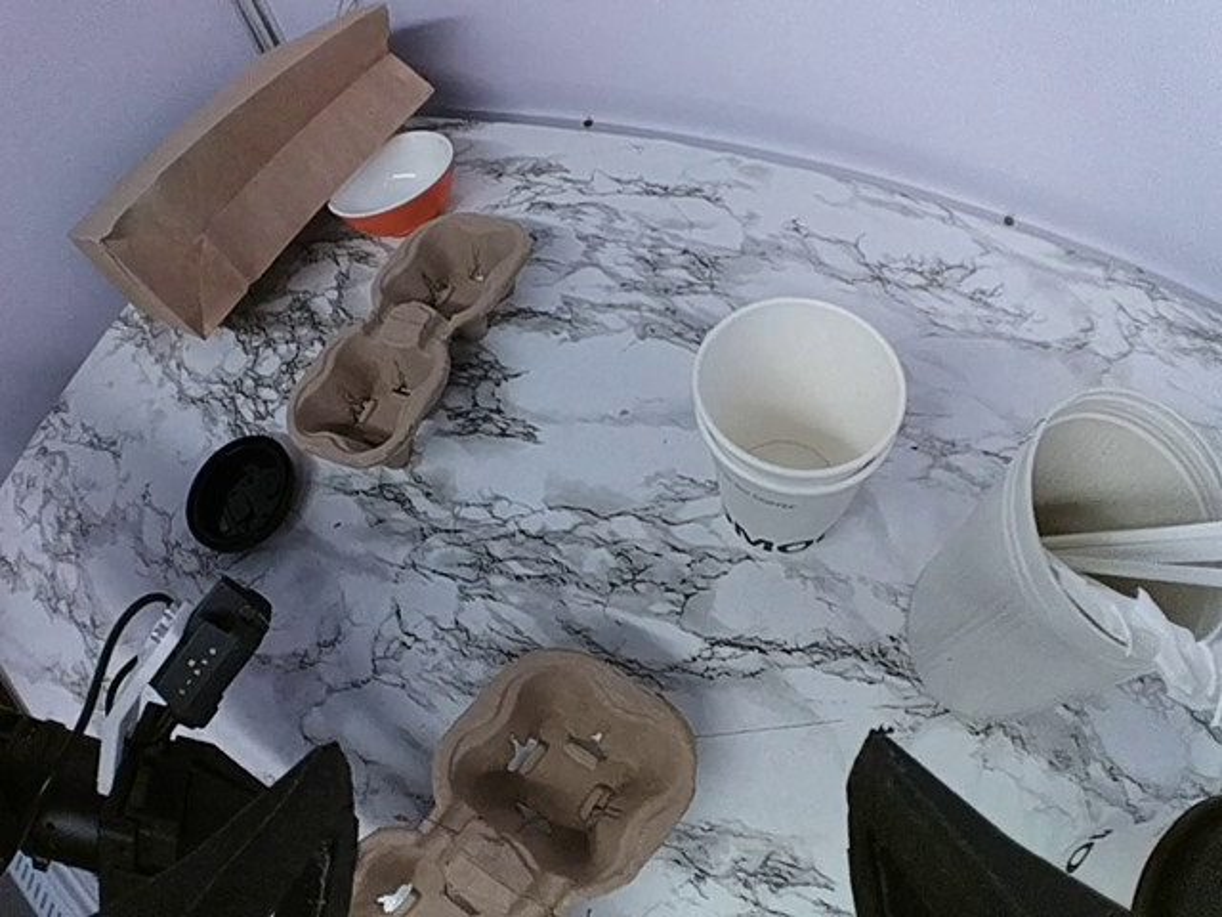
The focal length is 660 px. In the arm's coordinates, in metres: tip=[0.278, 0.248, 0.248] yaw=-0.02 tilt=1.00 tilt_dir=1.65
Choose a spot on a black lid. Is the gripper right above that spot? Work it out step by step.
Black lid: pixel (239, 501)
Spot straight below the gripper: (670, 801)
Offset right in the picture ≈ -0.293 m
Offset up in the picture ≈ 0.188 m
Picture right, in the arm's axes = (cos(yaw), sin(yaw)) = (cos(-0.02), sin(-0.02)) = (1.000, -0.020)
Picture up, in the arm's axes = (-sin(yaw), cos(yaw)) = (0.020, 1.000)
Move = offset right · picture right + offset up · picture up = -0.293 · (1.000, -0.020) + 0.188 · (0.020, 1.000) = (-0.289, 0.194) m
Target = tip + move = (0.278, 0.248) + (-0.289, 0.194) = (-0.011, 0.442) m
Length of the move = √((-0.289)² + 0.194²) = 0.348 m
Lined up (within 0.02 m)? 0.348 ≥ 0.02, so no
